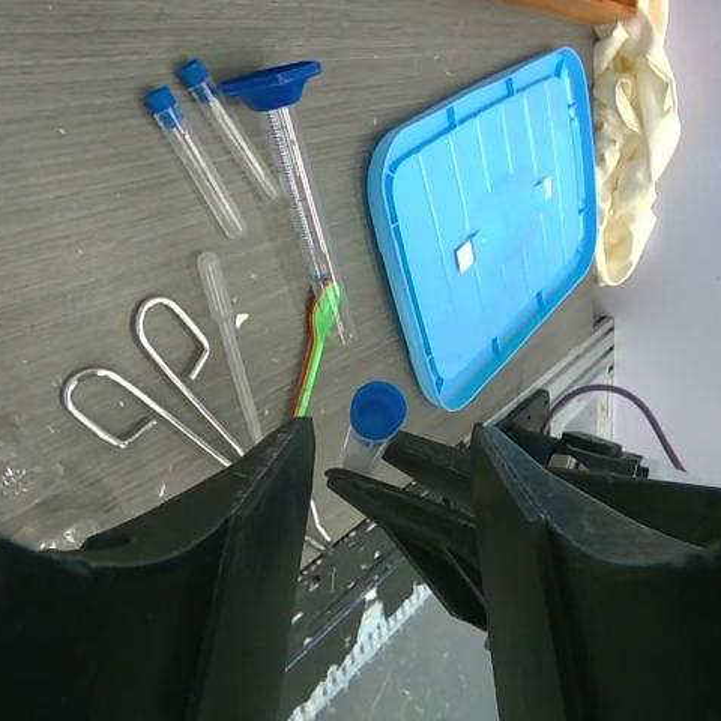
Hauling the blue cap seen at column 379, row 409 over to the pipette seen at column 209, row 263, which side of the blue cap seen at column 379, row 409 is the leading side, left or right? Left.
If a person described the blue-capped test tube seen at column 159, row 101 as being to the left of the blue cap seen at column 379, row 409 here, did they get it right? Yes.
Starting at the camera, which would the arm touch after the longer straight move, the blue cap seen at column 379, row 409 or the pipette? The pipette.
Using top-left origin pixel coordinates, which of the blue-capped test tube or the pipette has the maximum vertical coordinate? The pipette.
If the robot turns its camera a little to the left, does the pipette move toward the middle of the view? Yes.
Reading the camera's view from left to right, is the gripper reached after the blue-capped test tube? Yes.
